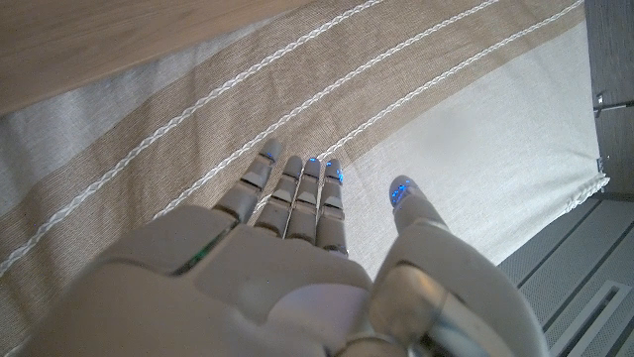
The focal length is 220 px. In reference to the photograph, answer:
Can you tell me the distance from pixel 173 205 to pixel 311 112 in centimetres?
31.4

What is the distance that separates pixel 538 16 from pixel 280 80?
0.754 meters

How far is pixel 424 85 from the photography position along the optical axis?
53.7cm

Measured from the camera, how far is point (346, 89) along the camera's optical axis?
484 mm

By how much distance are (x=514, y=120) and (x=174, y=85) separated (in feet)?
2.763

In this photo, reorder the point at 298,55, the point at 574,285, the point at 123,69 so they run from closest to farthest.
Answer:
the point at 123,69
the point at 298,55
the point at 574,285

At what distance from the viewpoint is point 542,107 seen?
65.5 cm

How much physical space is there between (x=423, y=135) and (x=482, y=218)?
0.988 feet

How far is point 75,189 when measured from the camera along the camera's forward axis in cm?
36.9

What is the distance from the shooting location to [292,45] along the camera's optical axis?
44.6 cm

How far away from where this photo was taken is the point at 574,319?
2.954 ft

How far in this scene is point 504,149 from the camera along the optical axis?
627mm

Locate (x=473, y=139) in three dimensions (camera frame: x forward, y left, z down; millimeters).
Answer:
(594, -408, -117)

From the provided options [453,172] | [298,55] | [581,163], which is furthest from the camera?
[581,163]

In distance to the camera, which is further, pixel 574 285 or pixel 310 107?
pixel 574 285

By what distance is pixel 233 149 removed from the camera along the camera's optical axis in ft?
1.420

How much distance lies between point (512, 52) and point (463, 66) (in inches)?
7.08

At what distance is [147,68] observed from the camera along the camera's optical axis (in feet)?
1.252

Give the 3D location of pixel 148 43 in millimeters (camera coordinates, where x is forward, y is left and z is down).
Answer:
(328, 255, -196)

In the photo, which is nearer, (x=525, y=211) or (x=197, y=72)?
(x=197, y=72)

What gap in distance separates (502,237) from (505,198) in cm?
10.8

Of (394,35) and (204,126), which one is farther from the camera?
(394,35)

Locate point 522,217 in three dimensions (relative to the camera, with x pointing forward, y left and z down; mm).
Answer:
(672, -611, 87)
